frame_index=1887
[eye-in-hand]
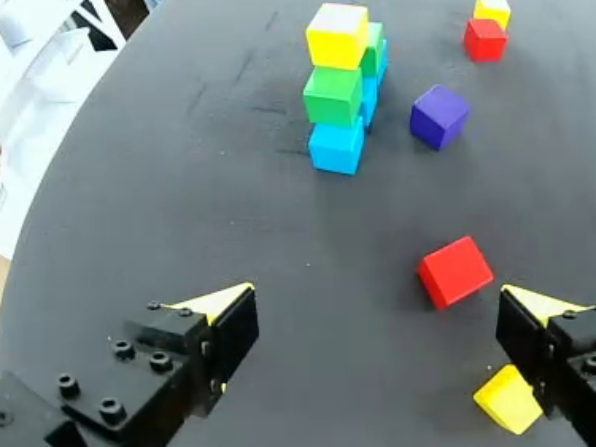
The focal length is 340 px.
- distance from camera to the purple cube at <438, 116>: 20.1 centimetres
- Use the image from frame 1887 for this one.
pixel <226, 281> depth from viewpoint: 22.3 centimetres
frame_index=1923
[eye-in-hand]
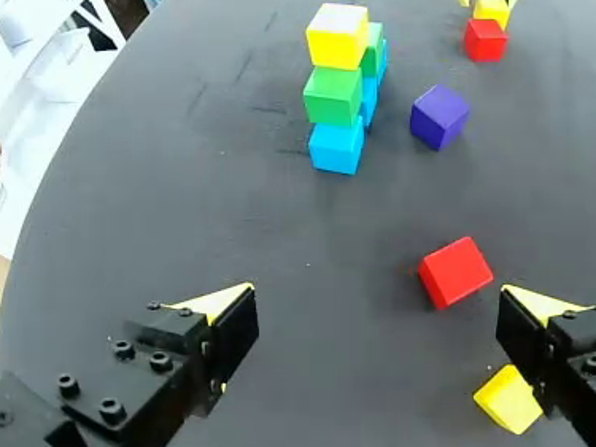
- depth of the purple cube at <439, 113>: 20.1 centimetres
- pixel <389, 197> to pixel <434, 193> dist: 3.1 centimetres
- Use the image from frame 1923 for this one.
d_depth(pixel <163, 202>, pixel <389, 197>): 3.7 centimetres
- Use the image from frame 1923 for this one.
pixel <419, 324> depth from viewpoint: 18.7 centimetres
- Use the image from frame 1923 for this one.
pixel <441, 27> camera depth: 27.1 centimetres
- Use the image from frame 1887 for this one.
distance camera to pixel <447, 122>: 19.8 centimetres
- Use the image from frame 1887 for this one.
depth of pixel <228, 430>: 18.7 centimetres
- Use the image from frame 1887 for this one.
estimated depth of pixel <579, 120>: 20.4 centimetres
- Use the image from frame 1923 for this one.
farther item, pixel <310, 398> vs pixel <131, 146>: pixel <131, 146>
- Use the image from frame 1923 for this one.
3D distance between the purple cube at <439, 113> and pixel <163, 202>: 22.0 centimetres
